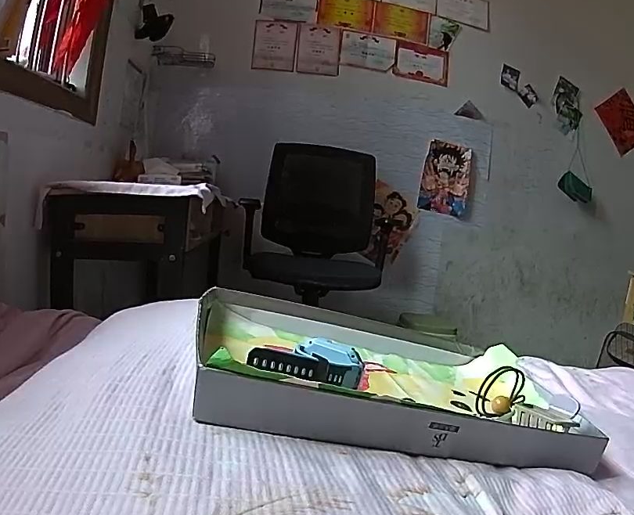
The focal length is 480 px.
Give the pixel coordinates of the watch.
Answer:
[307, 361]

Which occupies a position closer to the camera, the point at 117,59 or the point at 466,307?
the point at 117,59

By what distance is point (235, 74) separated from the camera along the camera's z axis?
2.22 metres

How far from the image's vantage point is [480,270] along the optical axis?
243.6 centimetres

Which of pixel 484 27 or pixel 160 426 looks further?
pixel 484 27

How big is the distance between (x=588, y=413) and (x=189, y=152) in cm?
205.0

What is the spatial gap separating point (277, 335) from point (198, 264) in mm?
1771

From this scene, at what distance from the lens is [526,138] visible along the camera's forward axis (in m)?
2.39

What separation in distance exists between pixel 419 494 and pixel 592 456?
0.21m

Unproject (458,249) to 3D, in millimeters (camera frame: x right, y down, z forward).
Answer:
(718, -65, 2414)

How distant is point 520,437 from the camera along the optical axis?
0.32m

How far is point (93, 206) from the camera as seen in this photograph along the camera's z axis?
3.594 feet

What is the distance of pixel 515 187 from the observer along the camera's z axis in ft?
7.90

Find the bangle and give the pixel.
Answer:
[501, 389]

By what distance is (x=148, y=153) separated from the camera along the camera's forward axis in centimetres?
200.9

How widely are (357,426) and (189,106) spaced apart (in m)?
2.18

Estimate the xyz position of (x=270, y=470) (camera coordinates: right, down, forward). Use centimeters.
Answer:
(-2.4, 10.8, 22.9)

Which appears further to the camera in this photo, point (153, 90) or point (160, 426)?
point (153, 90)

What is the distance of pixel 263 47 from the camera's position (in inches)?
87.60
